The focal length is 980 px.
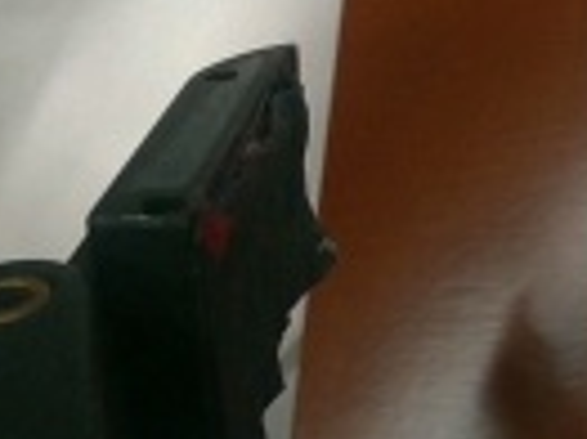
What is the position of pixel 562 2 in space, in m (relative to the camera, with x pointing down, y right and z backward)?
(-0.036, 0.045, -0.157)

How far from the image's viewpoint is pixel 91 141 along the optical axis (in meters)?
0.25

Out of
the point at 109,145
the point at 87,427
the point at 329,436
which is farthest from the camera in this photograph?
the point at 109,145

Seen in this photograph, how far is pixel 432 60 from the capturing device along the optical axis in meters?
0.16

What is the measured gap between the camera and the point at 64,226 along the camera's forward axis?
0.808 feet

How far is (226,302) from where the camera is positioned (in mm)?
82

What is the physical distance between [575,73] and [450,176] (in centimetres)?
2.7

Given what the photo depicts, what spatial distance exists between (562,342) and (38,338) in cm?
9.2

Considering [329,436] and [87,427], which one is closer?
[87,427]

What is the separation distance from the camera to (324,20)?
0.797 feet

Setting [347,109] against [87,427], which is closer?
[87,427]

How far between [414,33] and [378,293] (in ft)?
0.15

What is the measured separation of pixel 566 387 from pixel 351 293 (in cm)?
3.6

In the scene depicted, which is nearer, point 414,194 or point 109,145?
point 414,194

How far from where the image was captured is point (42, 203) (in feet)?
0.81

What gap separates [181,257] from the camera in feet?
0.25

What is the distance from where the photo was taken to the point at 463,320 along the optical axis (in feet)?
0.49

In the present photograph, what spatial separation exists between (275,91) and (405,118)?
0.218ft

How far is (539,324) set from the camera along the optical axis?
0.14m

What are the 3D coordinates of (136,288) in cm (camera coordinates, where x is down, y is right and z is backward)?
(0.5, -1.2, -7.8)

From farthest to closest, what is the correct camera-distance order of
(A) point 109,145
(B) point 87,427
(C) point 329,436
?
(A) point 109,145 → (C) point 329,436 → (B) point 87,427

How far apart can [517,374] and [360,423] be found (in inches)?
0.97

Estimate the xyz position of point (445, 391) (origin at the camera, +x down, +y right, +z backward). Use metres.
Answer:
(0.025, 0.023, -0.146)
